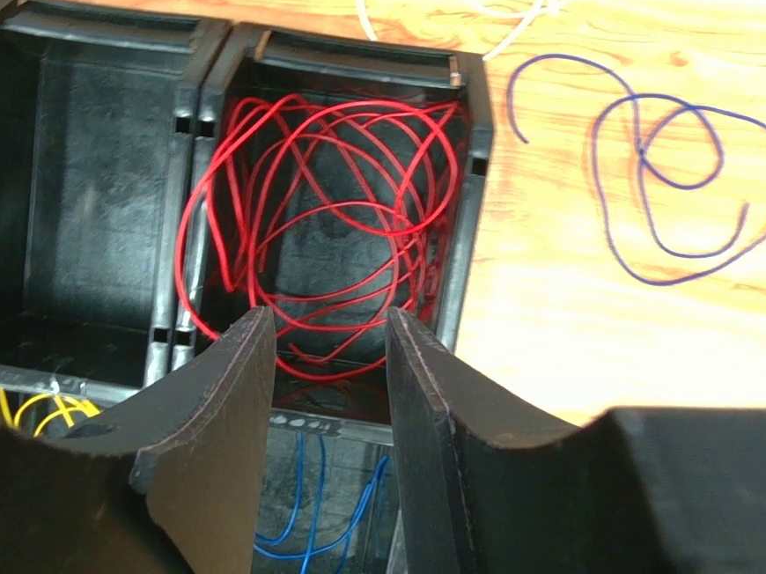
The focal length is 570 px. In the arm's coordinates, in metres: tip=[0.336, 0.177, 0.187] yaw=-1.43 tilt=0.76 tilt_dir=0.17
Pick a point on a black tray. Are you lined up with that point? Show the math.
Black tray: pixel (57, 82)
Where the gripper would land, going straight down: (341, 249)
Error right in the image ≈ -0.153 m
Error up in the image ≈ 0.091 m
Image right, in the arm's axes = (cos(yaw), sin(yaw)) = (cos(-1.43), sin(-1.43)) = (0.140, -0.990)
Image up, in the arm's axes = (-sin(yaw), cos(yaw)) = (0.990, 0.140)
Move = error right × image right + error up × image up = -0.153 × (0.140, -0.990) + 0.091 × (0.990, 0.140) = (0.069, 0.164) m
Target = tip + move = (0.336, 0.177) + (0.069, 0.164) = (0.405, 0.341) m
Distance to move = √(0.069² + 0.164²) = 0.178 m
Lined up (within 0.02 m)? 0.178 ≥ 0.02, so no
